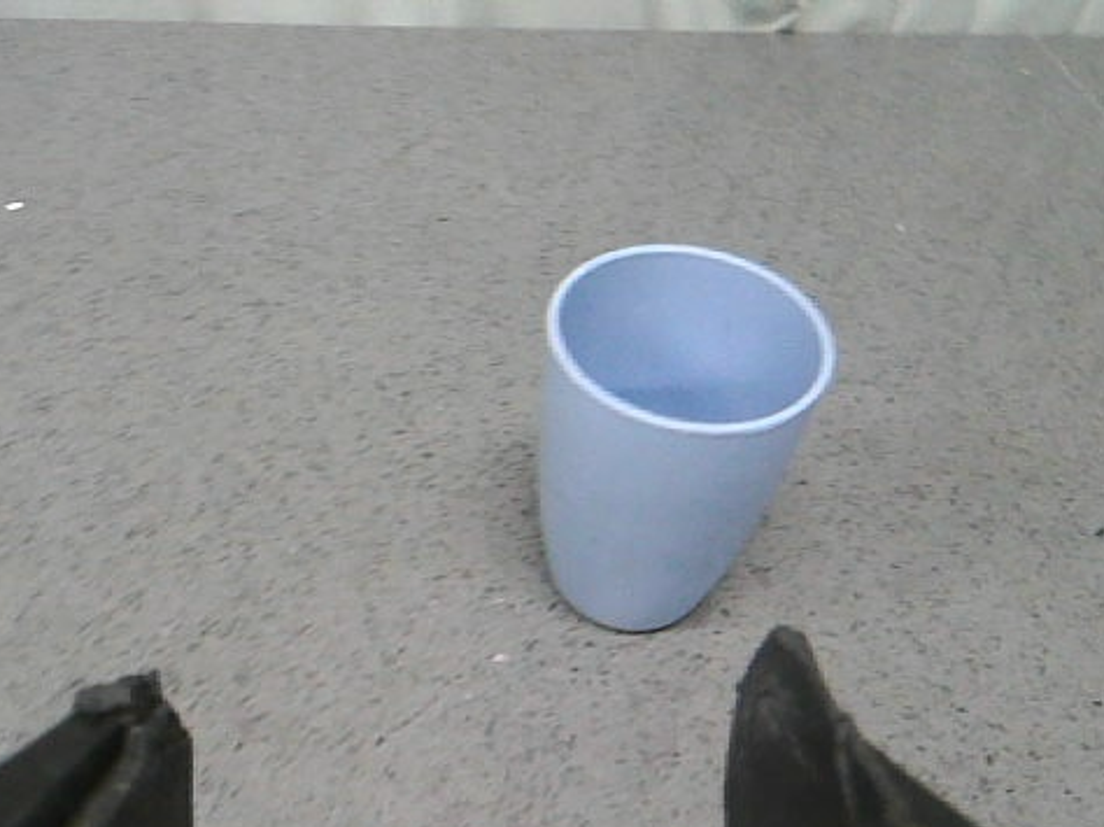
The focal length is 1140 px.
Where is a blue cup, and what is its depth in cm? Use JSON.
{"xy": [695, 359], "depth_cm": 36.1}
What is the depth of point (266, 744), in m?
0.34
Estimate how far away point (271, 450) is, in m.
0.42
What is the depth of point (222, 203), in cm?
52.0
